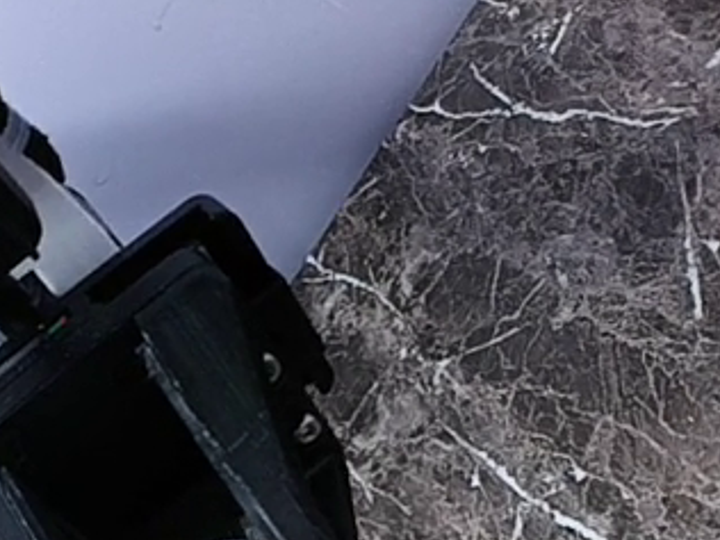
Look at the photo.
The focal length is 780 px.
The distance between the camera and the spot at pixel (502,484) comes out to 42 cm.
Between the spot at pixel (199,140) and the spot at pixel (668,390), the one more in the foreground is the spot at pixel (668,390).
The spot at pixel (183,254) appears at a camera distance of 16 cm.
The distance from the camera to the spot at pixel (363,190) is 67 cm.
In this image, the depth of the spot at pixel (260,76) is roughly 66 cm.
The spot at pixel (283,192) appears at a camera distance of 71 cm.
